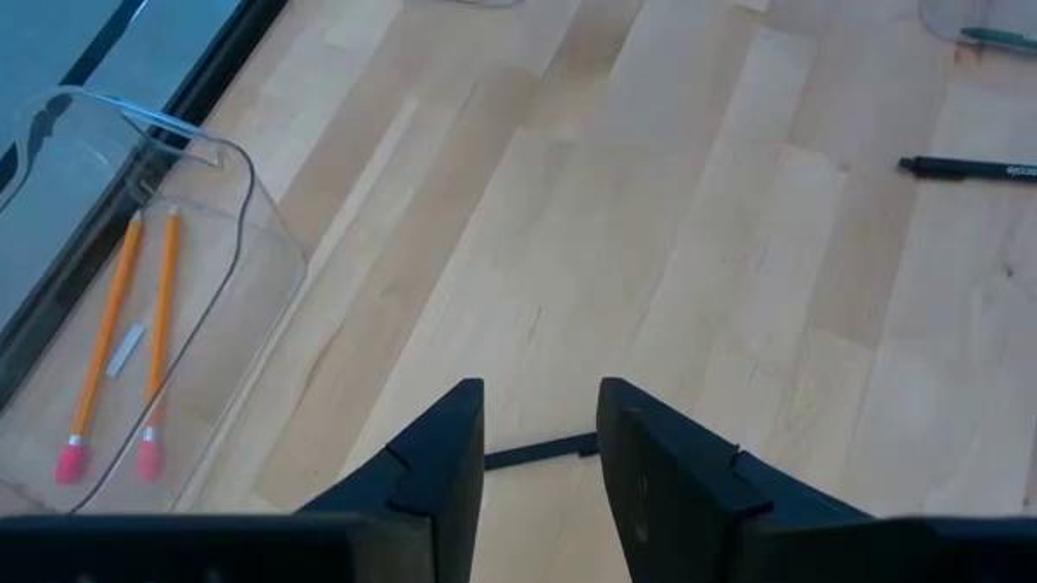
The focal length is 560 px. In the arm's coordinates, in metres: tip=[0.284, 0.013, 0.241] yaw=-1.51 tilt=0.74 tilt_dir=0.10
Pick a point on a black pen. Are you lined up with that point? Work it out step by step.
Black pen: at (927, 166)
Where the gripper would land if lowered vertically: (521, 502)
Offset right in the picture ~ 0.289 m
Offset up in the picture ~ 0.218 m
Picture right, in the arm's axes = (cos(yaw), sin(yaw)) = (cos(-1.51), sin(-1.51)) = (0.061, -0.998)
Picture up, in the arm's axes = (-sin(yaw), cos(yaw)) = (0.998, 0.061)
Move = offset right * picture right + offset up * picture up = 0.289 * (0.061, -0.998) + 0.218 * (0.998, 0.061) = (0.235, -0.275) m
New position = tip + move = (0.284, 0.013) + (0.235, -0.275) = (0.519, -0.262) m
Length of the move = sqrt(0.235**2 + (-0.275)**2) = 0.362 m
Lined up (within 0.02 m)? 0.362 >= 0.02, so no
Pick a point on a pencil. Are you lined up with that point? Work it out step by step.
Pencil: at (71, 459)
Where the gripper would land if lowered vertically: (521, 502)
Offset right in the picture ~ -0.295 m
Offset up in the picture ~ 0.028 m
Picture right, in the arm's axes = (cos(yaw), sin(yaw)) = (cos(-1.51), sin(-1.51)) = (0.061, -0.998)
Picture up, in the arm's axes = (-sin(yaw), cos(yaw)) = (0.998, 0.061)
Move = offset right * picture right + offset up * picture up = -0.295 * (0.061, -0.998) + 0.028 * (0.998, 0.061) = (0.010, 0.296) m
New position = tip + move = (0.284, 0.013) + (0.010, 0.296) = (0.294, 0.309) m
Length of the move = sqrt(0.010**2 + 0.296**2) = 0.296 m
Lined up (within 0.02 m)? 0.296 >= 0.02, so no
